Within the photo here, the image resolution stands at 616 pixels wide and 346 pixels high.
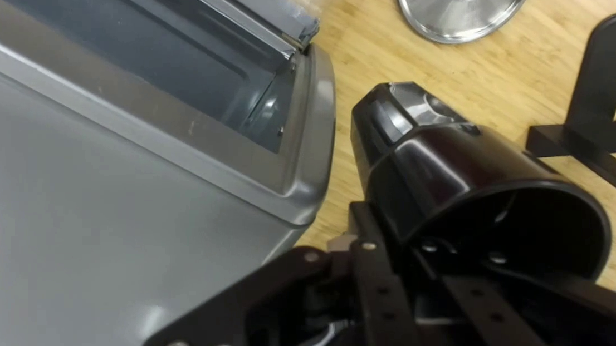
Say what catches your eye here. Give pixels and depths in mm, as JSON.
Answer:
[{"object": "cup", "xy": [455, 162], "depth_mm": 133}]

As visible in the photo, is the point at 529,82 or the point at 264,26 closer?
the point at 264,26

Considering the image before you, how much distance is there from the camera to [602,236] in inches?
5.10

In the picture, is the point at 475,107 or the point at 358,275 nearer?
the point at 358,275

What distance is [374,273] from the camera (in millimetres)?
105

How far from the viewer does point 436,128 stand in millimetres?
154

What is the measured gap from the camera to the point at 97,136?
0.530ft

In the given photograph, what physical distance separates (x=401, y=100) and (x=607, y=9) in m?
0.314

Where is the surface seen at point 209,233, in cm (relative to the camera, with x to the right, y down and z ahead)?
(-4.6, 2.8, 18.9)

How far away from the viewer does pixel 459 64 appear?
0.400m

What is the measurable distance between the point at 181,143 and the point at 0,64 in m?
0.067

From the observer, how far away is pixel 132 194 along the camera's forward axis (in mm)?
177

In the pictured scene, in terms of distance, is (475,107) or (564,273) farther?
(475,107)

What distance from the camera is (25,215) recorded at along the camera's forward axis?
180 millimetres

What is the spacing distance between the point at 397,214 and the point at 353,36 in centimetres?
28.8

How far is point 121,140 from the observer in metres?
0.163

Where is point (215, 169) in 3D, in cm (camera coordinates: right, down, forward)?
(-3.9, -0.2, 17.2)

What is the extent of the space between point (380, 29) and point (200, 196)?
276mm
